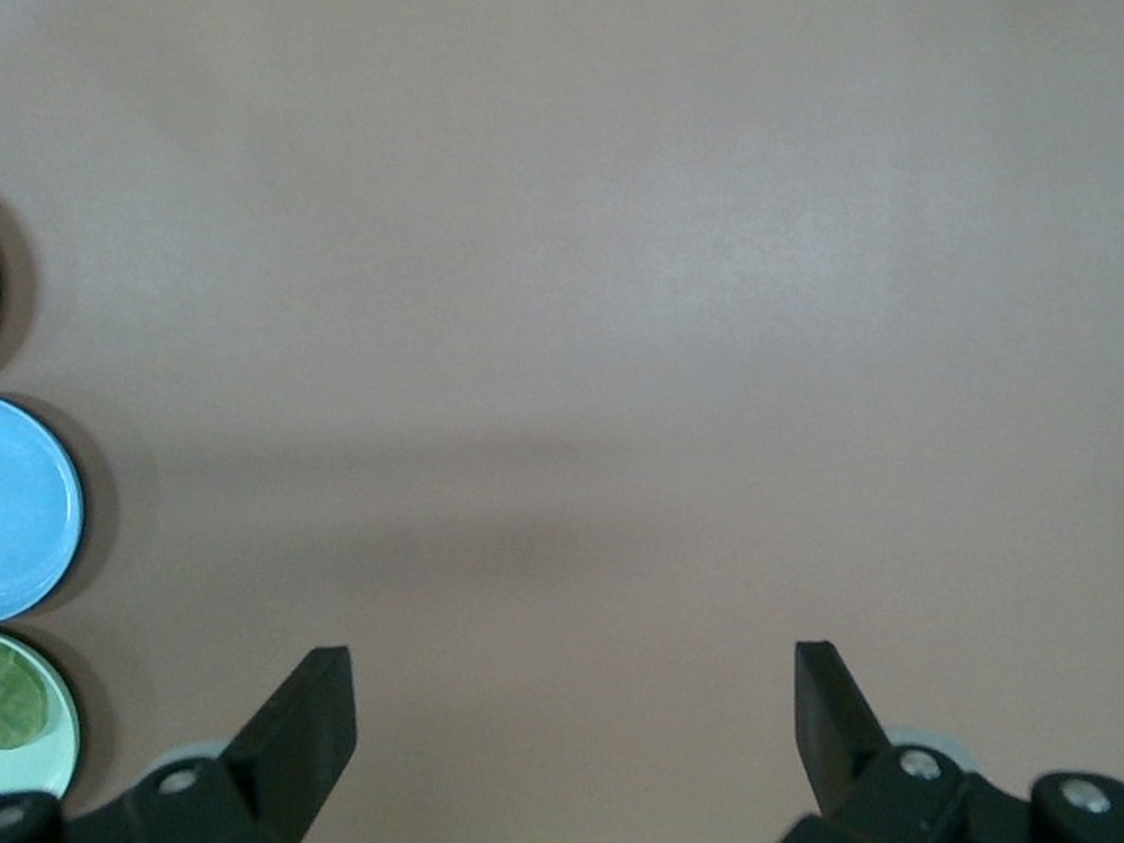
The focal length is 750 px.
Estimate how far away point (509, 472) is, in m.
0.64
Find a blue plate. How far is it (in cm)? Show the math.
Position in the image: (41, 488)
Edges: (41, 424), (41, 599)
Apparent size = 599 - 424 = 175 px
Actual size ~ 14.8 cm
Depth = focal length * actual size / apparent size = 750 * 14.8 / 175 = 63.4 cm
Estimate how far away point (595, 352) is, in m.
0.63
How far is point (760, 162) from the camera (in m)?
0.62
